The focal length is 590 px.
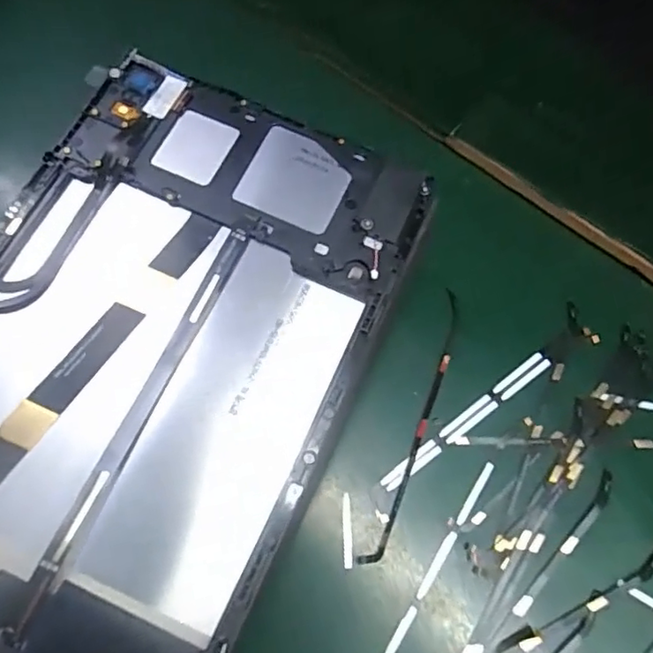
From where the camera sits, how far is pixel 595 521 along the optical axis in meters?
0.267

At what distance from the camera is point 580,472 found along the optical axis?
0.902 feet

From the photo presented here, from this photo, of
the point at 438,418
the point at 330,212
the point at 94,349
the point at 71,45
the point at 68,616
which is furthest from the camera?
the point at 71,45

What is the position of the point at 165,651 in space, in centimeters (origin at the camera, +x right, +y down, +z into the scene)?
(-5.0, 10.2, 18.3)

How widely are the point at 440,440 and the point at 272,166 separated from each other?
0.147 metres

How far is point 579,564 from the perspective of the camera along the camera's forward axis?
26.0 cm

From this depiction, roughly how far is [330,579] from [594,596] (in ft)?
0.378

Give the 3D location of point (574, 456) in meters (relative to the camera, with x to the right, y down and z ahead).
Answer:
(0.118, 0.062, 0.277)

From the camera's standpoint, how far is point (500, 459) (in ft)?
0.908

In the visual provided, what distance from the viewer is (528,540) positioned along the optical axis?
264 millimetres

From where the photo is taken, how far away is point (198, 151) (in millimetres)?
246

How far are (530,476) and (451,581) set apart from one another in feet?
0.199

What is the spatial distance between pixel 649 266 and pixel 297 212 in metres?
0.192

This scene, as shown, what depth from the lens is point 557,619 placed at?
25.3 cm

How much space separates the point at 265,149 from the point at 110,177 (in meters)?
0.064

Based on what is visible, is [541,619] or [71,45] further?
[71,45]

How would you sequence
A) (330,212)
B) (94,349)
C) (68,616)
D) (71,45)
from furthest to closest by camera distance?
(71,45) → (330,212) → (94,349) → (68,616)

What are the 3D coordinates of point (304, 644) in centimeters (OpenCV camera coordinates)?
(-0.9, 13.3, 24.5)

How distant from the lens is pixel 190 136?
250 mm

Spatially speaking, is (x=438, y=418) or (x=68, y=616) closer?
(x=68, y=616)

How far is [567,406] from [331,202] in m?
0.153

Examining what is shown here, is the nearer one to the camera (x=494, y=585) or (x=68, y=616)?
(x=68, y=616)

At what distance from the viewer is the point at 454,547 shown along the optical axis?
263 mm
